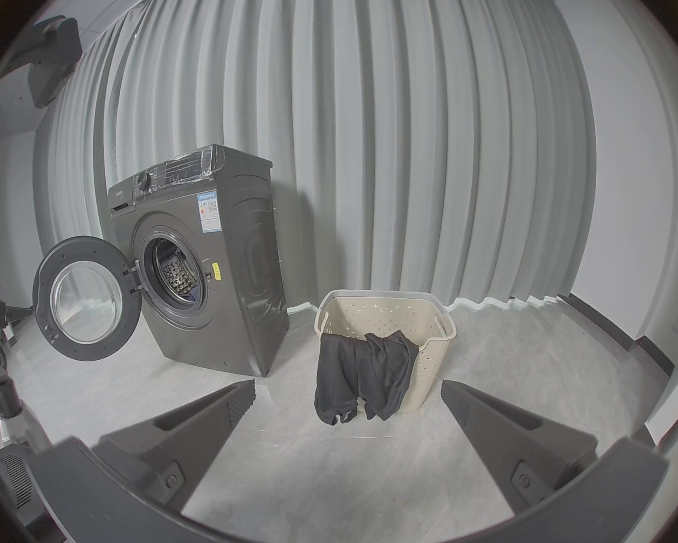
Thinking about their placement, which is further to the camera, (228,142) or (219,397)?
(228,142)

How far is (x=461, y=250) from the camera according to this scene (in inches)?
40.89

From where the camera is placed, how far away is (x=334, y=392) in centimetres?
45.8

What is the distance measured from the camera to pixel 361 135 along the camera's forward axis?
0.851 metres

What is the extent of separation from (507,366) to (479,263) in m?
0.639

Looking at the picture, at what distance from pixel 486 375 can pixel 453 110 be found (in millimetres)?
1299

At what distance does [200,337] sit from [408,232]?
44.21 inches

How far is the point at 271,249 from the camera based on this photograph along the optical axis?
85.1 cm

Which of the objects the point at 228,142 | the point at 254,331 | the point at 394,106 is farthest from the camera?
the point at 228,142

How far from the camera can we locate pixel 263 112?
84.3 cm

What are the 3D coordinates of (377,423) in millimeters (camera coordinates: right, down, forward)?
(124, 500, 551)

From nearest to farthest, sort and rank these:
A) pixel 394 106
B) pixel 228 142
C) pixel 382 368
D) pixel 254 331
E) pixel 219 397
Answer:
pixel 219 397
pixel 382 368
pixel 254 331
pixel 394 106
pixel 228 142

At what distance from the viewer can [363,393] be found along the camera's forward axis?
0.469m

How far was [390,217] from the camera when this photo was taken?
1015 millimetres

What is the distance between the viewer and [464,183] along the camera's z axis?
2.996 feet

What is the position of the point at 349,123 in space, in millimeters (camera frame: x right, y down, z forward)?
(47, -730, 862)

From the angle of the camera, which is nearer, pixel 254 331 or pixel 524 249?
pixel 254 331

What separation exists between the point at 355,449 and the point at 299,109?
142.6cm

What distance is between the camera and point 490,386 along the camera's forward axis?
61.4 cm

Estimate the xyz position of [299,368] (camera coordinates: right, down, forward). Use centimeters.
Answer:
(-17.1, 41.5, 80.1)

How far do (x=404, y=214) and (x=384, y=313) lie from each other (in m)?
0.596

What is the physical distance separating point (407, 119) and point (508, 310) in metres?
1.334

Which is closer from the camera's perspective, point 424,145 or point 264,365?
point 264,365
